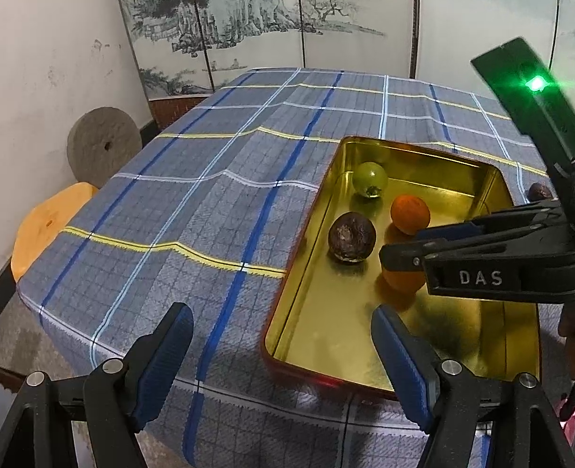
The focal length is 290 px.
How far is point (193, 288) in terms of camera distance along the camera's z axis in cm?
23.5

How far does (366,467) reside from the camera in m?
0.132

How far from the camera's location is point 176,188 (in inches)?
13.10

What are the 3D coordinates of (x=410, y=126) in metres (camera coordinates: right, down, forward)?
(0.188, -0.162, 0.397)

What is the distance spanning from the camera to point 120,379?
0.216ft

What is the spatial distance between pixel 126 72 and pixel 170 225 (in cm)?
161.1

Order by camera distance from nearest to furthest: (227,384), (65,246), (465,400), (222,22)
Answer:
(465,400) < (227,384) < (65,246) < (222,22)

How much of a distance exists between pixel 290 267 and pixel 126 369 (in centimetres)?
12.4

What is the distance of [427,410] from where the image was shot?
0.202ft

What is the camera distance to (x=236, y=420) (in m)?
0.160

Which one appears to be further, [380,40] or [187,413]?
[380,40]

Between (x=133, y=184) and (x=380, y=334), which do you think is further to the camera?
(x=133, y=184)

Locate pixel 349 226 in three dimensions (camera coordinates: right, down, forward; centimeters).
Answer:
(5.0, -0.6, 23.1)

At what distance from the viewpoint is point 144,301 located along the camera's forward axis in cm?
21.9

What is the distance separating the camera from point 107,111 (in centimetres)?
124.2

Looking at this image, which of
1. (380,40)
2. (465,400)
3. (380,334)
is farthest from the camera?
(380,40)

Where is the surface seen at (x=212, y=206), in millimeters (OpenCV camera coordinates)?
(-76, -28, 290)

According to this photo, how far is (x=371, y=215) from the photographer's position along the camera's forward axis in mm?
275

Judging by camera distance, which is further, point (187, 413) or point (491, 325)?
point (491, 325)

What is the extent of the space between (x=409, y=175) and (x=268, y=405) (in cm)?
26.1

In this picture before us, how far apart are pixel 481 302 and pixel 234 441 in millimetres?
215

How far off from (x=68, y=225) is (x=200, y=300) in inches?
9.42

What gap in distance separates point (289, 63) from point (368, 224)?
1148 mm
